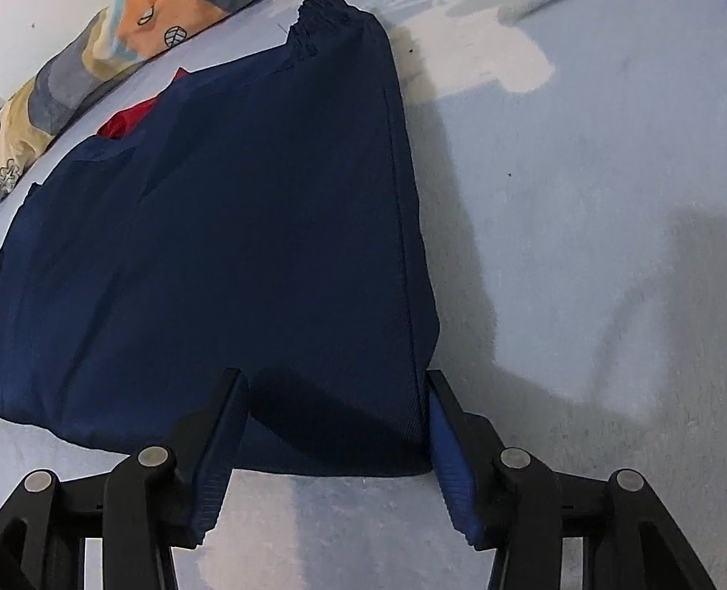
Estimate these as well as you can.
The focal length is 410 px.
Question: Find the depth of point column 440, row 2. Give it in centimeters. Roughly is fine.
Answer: Measured from the camera, point column 440, row 2 is 25 cm away.

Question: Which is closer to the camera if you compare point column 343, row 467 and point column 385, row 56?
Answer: When point column 343, row 467 and point column 385, row 56 are compared by distance to the camera, the closer is point column 343, row 467.

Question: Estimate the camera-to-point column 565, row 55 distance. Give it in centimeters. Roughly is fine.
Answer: The camera sees point column 565, row 55 at a depth of 18 cm.

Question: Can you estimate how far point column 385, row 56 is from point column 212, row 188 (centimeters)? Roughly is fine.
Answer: A straight line from point column 212, row 188 to point column 385, row 56 would be 12 cm long.

